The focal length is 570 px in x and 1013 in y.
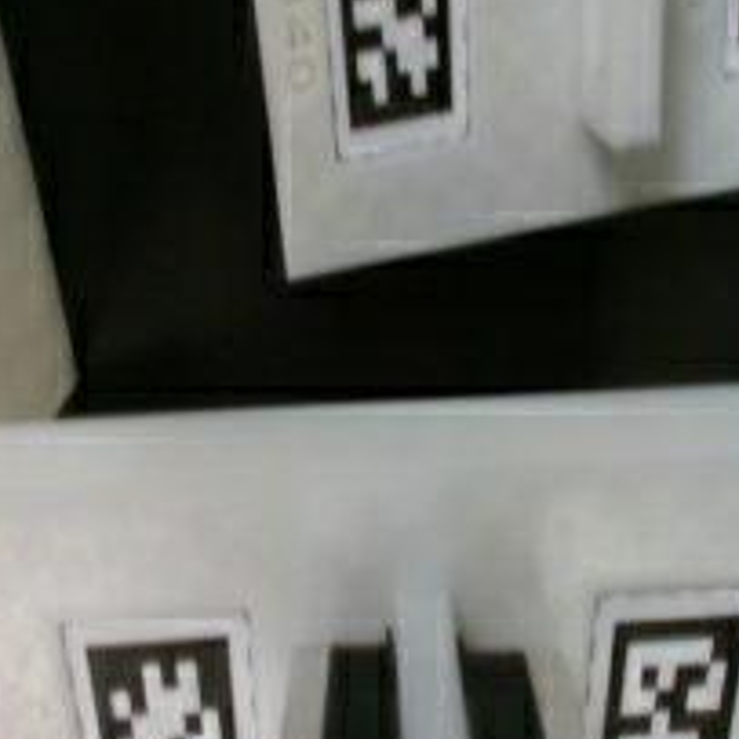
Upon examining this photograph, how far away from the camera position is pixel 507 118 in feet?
0.362

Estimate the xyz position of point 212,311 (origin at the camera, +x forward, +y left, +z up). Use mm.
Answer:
(129, 35, 7)

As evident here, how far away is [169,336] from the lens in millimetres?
130

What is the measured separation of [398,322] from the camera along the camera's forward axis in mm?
130

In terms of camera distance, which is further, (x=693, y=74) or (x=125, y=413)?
(x=125, y=413)

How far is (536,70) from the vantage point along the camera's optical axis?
0.108 metres

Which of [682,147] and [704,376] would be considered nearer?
[682,147]

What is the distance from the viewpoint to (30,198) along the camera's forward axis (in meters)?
0.122

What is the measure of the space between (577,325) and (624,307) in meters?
0.011

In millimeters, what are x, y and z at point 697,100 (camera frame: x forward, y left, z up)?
(110, -63, 29)

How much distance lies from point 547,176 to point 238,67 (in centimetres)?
6.3

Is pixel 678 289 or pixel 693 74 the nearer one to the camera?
pixel 693 74

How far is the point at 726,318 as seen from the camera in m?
0.131

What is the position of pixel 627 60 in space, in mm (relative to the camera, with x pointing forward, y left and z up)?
(95, -43, 29)

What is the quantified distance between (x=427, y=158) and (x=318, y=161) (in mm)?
21

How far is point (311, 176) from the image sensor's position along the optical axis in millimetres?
112

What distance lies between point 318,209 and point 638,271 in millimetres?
72

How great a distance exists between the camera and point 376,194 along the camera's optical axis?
0.113 m

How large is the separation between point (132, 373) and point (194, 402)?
0.014 meters

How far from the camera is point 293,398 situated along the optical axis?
13.4 centimetres

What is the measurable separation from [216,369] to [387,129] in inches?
2.01
